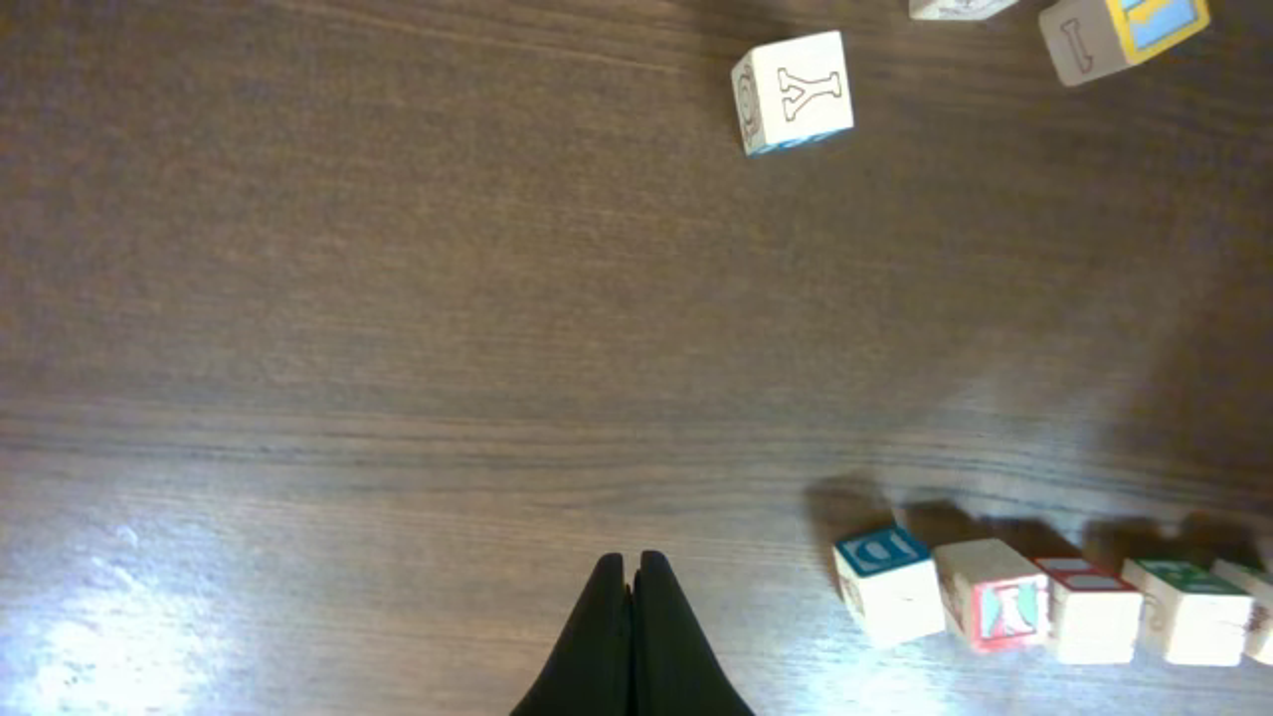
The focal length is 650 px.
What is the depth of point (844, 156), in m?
0.24
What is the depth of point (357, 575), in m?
0.26
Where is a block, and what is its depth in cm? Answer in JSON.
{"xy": [792, 100], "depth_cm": 20.8}
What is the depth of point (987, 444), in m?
0.27
